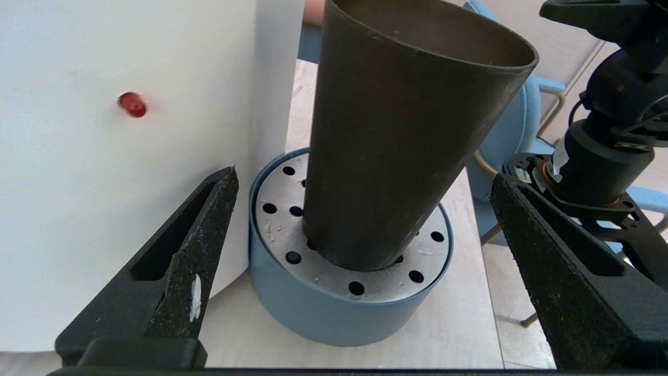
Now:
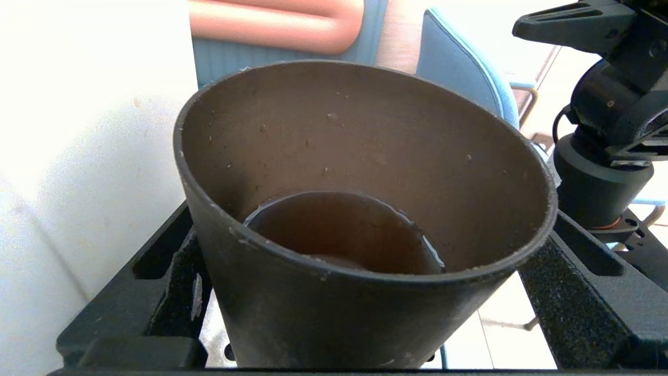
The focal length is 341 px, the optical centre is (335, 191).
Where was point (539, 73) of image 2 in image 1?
[569, 79]
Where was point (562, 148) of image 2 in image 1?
[574, 131]
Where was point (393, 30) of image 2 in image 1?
hidden
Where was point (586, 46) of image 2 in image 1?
[603, 32]
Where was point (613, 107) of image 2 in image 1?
[622, 92]
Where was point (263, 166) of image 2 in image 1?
hidden
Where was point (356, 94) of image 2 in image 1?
[413, 20]
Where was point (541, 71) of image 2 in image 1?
[571, 78]
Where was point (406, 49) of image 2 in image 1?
hidden
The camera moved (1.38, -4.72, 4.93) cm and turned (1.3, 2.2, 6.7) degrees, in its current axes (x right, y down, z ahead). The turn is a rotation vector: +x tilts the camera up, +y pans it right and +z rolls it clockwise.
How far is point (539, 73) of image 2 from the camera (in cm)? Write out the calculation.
In image 1: (569, 79)
Lens distortion: small
With the camera's turn undone = (569, 79) rotated by (-1.3, -2.2, -6.7) degrees = (535, 65)
Parallax in y = 65 - 73 = -8 px, too small to triangulate
Depth ≈ 116.3 cm
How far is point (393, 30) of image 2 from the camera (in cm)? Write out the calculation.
In image 1: hidden, so can't triangulate
Depth ≈ 98.1 cm
